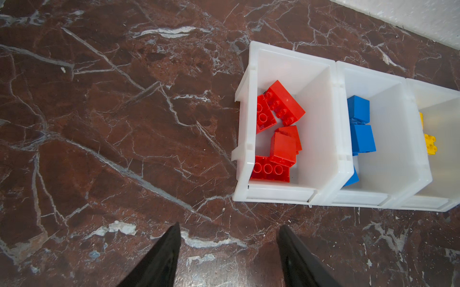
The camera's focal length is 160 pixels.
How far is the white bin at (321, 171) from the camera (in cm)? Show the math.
Physical span ≈ 18.2 cm
Edges: (290, 202), (297, 52)
Apparent span = √((297 - 290)² + (202 - 52)²) = 150 px
Depth = focal length × physical span / apparent span = 160 × 18.2 / 150 = 19.4 cm
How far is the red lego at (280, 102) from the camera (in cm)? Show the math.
Physical span ≈ 6.2 cm
Edges: (268, 88), (297, 121)
Apparent span = √((297 - 268)² + (121 - 88)²) = 44 px
Depth = focal length × physical span / apparent span = 160 × 6.2 / 44 = 22.5 cm
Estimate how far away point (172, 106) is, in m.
0.24
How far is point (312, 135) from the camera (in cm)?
23.2
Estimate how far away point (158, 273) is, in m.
0.07
